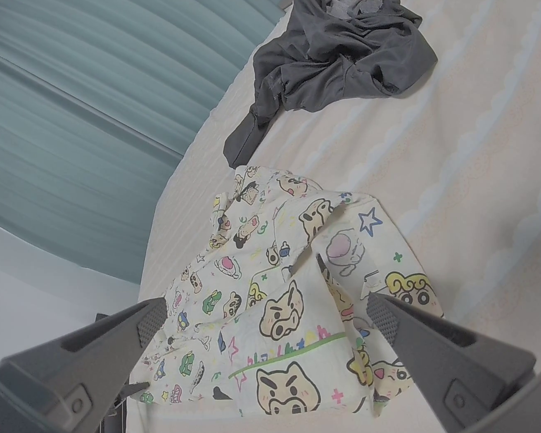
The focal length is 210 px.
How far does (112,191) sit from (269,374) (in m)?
1.956

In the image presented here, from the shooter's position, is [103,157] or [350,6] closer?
[350,6]

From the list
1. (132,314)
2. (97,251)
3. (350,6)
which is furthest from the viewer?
(97,251)

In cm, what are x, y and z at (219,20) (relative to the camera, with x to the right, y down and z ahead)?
(-32.5, -126.3, 102.4)

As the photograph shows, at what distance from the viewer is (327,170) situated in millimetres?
251

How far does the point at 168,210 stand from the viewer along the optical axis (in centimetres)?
97.3

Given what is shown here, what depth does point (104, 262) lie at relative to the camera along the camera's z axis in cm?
191.7

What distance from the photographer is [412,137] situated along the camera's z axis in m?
0.177

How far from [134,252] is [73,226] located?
0.684 metres

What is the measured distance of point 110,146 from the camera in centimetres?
129.7

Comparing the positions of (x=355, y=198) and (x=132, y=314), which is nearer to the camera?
(x=132, y=314)

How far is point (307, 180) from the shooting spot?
260 millimetres

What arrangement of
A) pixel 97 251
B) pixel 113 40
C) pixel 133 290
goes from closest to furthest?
pixel 113 40
pixel 97 251
pixel 133 290

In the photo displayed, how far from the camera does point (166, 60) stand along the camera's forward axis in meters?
1.078

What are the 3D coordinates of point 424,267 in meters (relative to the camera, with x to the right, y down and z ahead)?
(0.115, 0.040, 0.139)

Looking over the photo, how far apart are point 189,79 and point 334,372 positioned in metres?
1.595

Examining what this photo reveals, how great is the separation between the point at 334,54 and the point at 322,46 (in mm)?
25

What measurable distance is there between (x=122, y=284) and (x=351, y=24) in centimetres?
278.4

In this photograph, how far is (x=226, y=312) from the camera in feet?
0.961

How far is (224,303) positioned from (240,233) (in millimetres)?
111

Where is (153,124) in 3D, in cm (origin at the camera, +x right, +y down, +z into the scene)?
(-83.7, -64.2, 130.5)

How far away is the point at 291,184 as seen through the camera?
260mm

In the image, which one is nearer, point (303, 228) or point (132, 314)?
point (132, 314)
